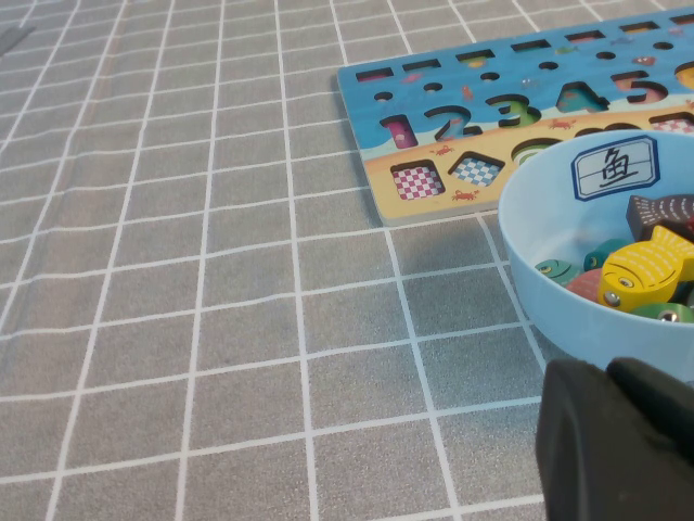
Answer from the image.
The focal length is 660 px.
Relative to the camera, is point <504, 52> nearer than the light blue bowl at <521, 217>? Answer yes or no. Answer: no
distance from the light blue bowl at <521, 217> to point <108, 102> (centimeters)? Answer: I get 38.2 cm.
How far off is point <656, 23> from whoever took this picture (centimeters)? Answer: I'd estimate 51.5 cm.
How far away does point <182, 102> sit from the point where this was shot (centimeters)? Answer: 52.9 cm.
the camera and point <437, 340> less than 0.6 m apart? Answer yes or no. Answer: yes
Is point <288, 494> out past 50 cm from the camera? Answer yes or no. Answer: no
